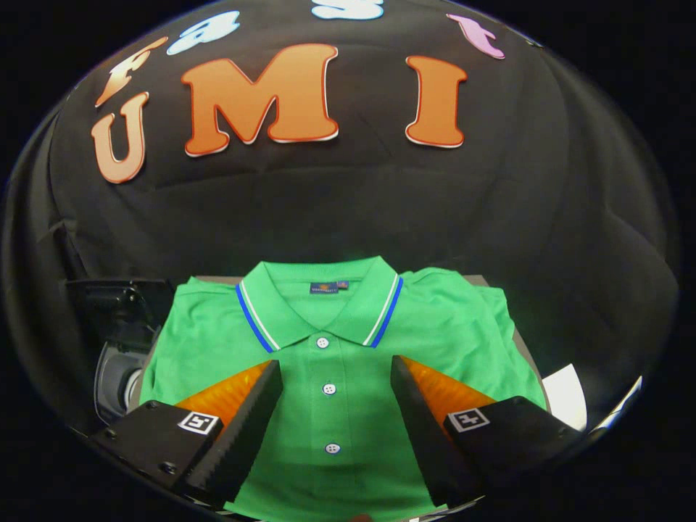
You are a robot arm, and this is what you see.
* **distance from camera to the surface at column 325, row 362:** 15.7cm
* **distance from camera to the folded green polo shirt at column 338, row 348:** 16.7cm
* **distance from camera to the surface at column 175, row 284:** 67.0cm
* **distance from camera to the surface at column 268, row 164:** 49.5cm
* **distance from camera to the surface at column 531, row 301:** 83.4cm
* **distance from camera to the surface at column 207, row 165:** 46.3cm
